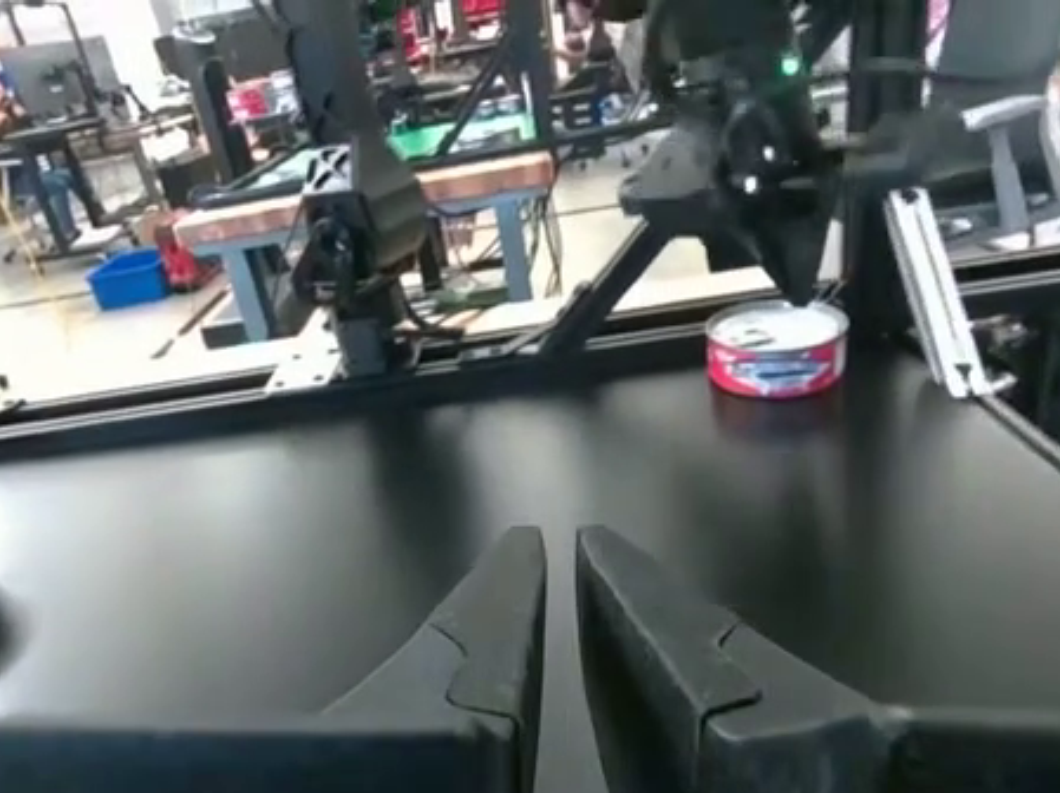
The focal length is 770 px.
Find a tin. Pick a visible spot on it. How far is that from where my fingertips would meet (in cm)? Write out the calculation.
Where the fingertips would meet: at (567, 565), depth ≈ 11.0 cm
Tin: at (777, 343), depth ≈ 46.2 cm
Ahead = object depth - fingertip depth = 46.2 - 11.0 = 35.2 cm
Right of the fingertips ≈ 16.0 cm
Down from the fingertips ≈ -7.3 cm
Total distance = √(ahead² + right² + down²) = √(35.2² + 16.0² + (-7.3)²) = 39.3 cm
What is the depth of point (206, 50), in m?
2.542
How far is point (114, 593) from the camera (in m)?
0.404
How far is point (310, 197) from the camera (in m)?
0.507
